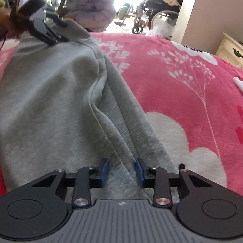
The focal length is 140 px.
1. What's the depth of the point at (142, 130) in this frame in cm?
15.2
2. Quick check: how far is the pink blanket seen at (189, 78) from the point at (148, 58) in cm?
10.0
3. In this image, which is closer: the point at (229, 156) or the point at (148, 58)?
point at (229, 156)
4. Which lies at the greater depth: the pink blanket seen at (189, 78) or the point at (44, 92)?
pink blanket seen at (189, 78)
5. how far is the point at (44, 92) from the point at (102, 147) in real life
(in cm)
10.7
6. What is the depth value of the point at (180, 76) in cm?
26.9
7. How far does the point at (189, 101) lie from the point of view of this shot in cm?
23.0
